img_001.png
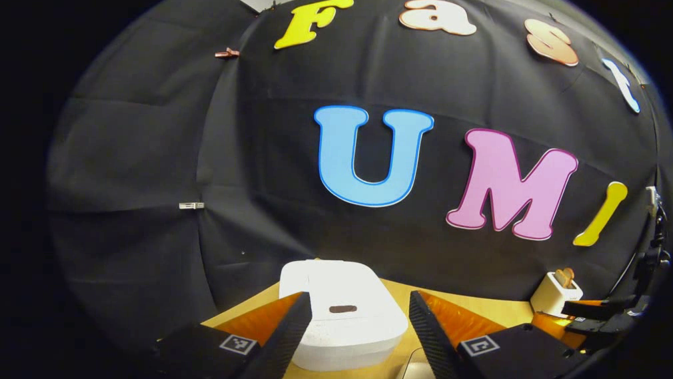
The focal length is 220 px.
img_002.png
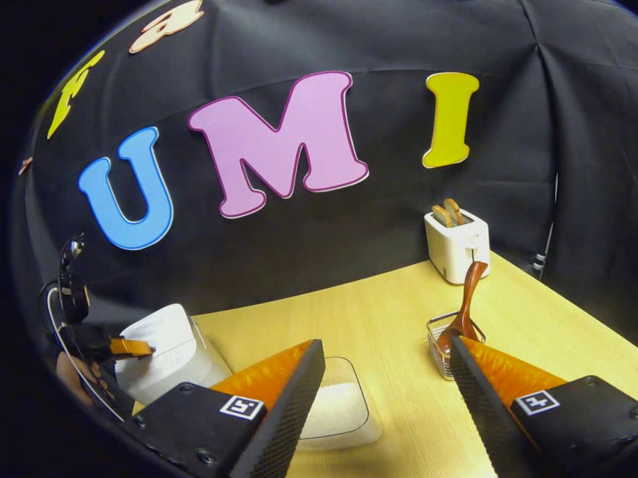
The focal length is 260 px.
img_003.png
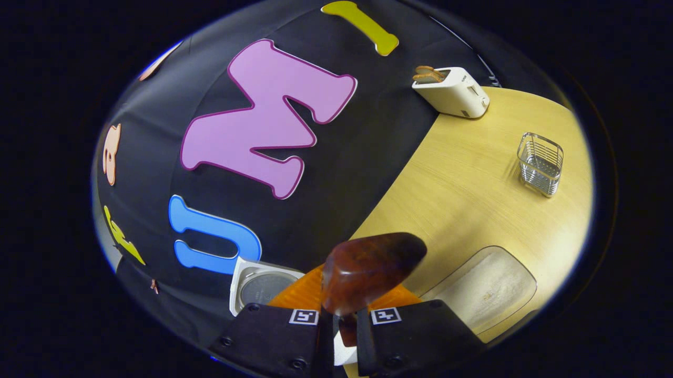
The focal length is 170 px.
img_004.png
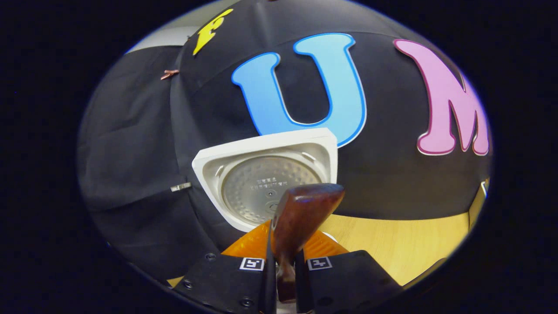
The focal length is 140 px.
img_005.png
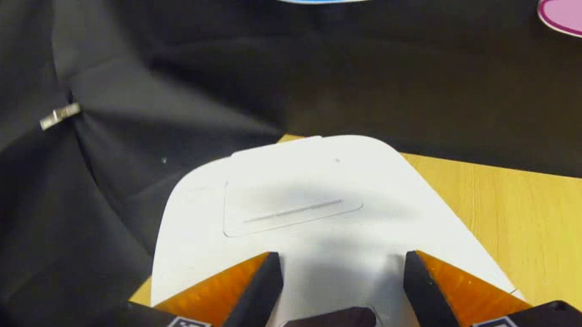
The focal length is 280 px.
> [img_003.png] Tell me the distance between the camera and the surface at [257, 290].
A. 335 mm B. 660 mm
A
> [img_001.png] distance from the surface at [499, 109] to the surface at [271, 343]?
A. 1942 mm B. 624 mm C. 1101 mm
B
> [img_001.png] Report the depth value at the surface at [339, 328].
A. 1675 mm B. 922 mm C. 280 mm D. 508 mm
C
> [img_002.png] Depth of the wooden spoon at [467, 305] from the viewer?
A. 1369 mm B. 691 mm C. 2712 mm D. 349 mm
D
